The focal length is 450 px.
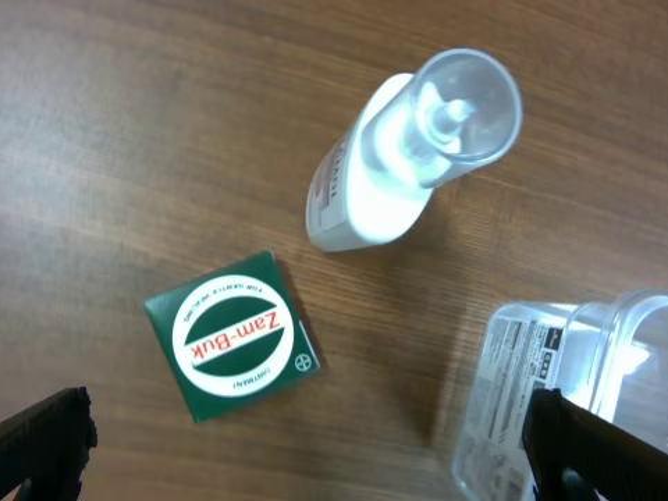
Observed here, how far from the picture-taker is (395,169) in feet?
0.447

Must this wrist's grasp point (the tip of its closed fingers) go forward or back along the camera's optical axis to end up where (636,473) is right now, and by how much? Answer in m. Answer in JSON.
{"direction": "back", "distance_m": 0.030}

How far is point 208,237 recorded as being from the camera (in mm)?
232

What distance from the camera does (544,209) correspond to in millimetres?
277

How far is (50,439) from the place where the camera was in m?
0.078

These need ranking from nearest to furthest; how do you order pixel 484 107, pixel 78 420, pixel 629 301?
pixel 78 420 → pixel 484 107 → pixel 629 301

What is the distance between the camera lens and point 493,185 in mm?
270

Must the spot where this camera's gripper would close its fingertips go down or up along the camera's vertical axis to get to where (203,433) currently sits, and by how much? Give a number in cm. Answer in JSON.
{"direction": "down", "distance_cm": 5.9}

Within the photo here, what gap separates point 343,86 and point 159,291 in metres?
0.148

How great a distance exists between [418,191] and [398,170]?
1.2 cm

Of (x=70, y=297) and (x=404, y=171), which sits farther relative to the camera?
(x=70, y=297)

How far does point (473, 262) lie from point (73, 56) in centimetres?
24.1

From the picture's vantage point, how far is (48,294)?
0.700 feet

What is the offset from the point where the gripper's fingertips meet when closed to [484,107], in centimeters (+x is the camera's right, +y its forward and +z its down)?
(4.5, 2.4, -7.1)

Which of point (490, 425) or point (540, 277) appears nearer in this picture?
point (490, 425)

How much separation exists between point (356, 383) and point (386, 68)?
6.96 inches

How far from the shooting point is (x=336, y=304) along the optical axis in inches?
9.66

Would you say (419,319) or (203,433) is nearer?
(203,433)

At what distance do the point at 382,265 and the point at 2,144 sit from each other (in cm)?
20.2

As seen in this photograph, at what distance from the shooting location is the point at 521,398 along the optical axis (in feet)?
0.692

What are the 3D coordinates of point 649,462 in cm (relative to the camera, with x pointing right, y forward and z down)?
(4.4, 6.5, 3.0)

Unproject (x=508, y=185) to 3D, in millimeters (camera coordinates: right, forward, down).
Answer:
(103, 272, -38)

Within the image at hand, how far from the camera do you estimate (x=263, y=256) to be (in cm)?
21.4

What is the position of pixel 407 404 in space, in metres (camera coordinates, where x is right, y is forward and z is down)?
(0.040, 0.251, 0.085)

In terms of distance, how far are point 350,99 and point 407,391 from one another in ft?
0.543

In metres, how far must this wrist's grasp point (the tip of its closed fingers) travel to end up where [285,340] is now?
0.121

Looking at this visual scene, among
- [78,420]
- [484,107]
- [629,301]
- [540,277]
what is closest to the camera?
[78,420]
